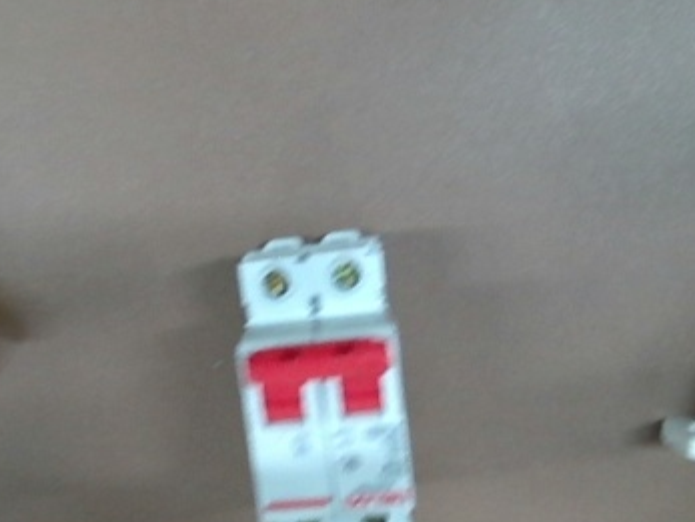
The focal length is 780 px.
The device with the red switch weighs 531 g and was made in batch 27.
**Question:** What's the distance from my viewpoint to the surface at x=613, y=447? A rough figure will do.
**Answer:** 25 centimeters

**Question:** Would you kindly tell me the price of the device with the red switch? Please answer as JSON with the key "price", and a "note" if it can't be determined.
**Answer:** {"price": null, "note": "The price can't be told from the photo."}

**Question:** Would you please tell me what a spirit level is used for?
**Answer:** Checking that surfaces are level

**Question:** please estimate depth for the circuit breaker at pixel x=321, y=393
A rough figure will do.
**Answer:** 17 centimeters

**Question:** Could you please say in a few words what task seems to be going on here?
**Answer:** Possibly picking up an electrical part

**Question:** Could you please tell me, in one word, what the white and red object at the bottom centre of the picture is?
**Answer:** Breaker

**Question:** Camera-wise, the surface at x=291, y=399 or the surface at x=485, y=261, which is closer?
**Answer:** The surface at x=291, y=399

**Question:** Let me know whether the surface at x=643, y=311 is farther from the camera than 40 centimeters. (yes/no)
**Answer:** No

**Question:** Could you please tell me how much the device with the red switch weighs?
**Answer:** 531 g

